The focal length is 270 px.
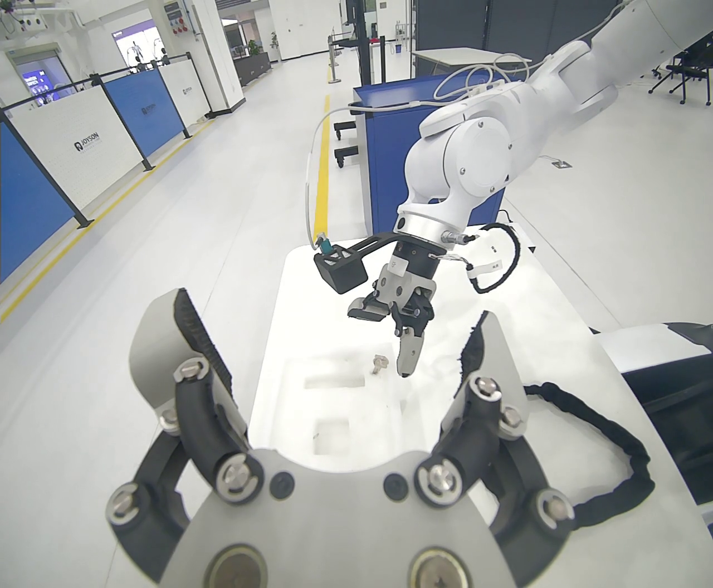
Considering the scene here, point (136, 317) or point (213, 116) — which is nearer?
point (136, 317)

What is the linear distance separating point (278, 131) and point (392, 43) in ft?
10.254

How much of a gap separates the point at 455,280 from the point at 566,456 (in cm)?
35.9

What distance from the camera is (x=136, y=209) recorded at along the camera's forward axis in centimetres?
274.1

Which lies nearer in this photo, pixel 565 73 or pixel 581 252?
pixel 565 73

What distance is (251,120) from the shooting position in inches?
182.09

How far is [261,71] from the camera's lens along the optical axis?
6010 millimetres

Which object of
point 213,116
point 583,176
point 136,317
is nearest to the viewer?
point 136,317

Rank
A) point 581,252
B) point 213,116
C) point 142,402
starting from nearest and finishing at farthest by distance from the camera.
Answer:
point 142,402, point 581,252, point 213,116

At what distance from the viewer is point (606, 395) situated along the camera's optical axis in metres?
0.373

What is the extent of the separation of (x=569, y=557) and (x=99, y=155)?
14.928 ft

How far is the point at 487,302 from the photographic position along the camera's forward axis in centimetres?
52.9

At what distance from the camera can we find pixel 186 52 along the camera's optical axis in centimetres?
451.1

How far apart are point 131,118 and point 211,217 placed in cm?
268.9

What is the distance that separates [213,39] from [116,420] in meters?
6.415

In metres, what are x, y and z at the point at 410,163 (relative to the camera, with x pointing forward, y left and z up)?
(0.315, -0.083, 0.162)

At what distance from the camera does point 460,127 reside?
0.251 m

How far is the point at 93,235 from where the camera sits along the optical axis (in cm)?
249.2

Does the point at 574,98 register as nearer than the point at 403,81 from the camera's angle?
Yes

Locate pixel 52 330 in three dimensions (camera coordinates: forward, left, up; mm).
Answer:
(1621, 1901, -210)

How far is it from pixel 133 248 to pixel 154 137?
277.5 centimetres

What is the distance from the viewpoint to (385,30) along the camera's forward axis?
468.7 cm

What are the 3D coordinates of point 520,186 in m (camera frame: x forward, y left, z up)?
(2.013, -1.397, 0.875)
